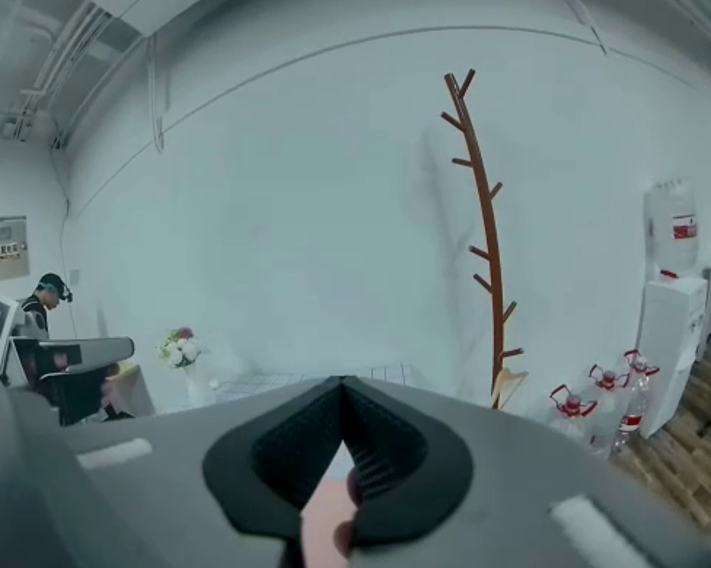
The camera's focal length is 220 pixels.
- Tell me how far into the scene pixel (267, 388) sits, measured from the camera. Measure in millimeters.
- 816 mm
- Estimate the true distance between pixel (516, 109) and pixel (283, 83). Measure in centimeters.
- 97.1 cm
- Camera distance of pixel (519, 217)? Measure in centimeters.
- 69.1 cm
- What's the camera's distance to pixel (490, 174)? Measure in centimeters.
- 67.7 cm
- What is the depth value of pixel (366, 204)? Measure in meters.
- 0.761 m
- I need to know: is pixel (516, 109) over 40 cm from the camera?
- yes
